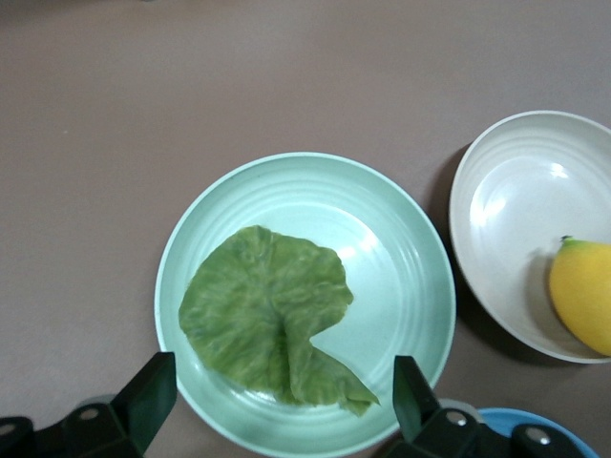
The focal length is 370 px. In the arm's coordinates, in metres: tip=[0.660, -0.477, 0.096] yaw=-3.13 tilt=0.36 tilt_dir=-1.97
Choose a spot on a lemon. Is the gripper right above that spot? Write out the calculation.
Lemon: at (579, 276)
Going straight down, the gripper lands at: (275, 357)
Error right in the picture ≈ 0.215 m
Error up in the picture ≈ 0.051 m
Picture right, in the arm's axes = (cos(yaw), sin(yaw)) = (cos(-3.13), sin(-3.13)) = (-1.000, -0.012)
Picture up, in the arm's axes = (-sin(yaw), cos(yaw)) = (0.012, -1.000)
Move = error right · picture right + error up · picture up = 0.215 · (-1.000, -0.012) + 0.051 · (0.012, -1.000) = (-0.214, -0.054) m
Goal = tip + move = (0.660, -0.477) + (-0.214, -0.054) = (0.446, -0.531) m
Distance to move = √((-0.214)² + (-0.054)²) = 0.221 m
Lined up (within 0.02 m)? 0.221 ≥ 0.02, so no
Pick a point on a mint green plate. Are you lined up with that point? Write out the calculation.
Mint green plate: at (327, 199)
Going straight down, the gripper lands at: (275, 357)
Error right in the picture ≈ 0.039 m
Error up in the picture ≈ 0.113 m
Picture right, in the arm's axes = (cos(yaw), sin(yaw)) = (cos(-3.13), sin(-3.13)) = (-1.000, -0.012)
Picture up, in the arm's axes = (-sin(yaw), cos(yaw)) = (0.012, -1.000)
Move = error right · picture right + error up · picture up = 0.039 · (-1.000, -0.012) + 0.113 · (0.012, -1.000) = (-0.038, -0.113) m
Goal = tip + move = (0.660, -0.477) + (-0.038, -0.113) = (0.622, -0.590) m
Distance to move = √((-0.038)² + (-0.113)²) = 0.119 m
Lined up (within 0.02 m)? 0.119 ≥ 0.02, so no
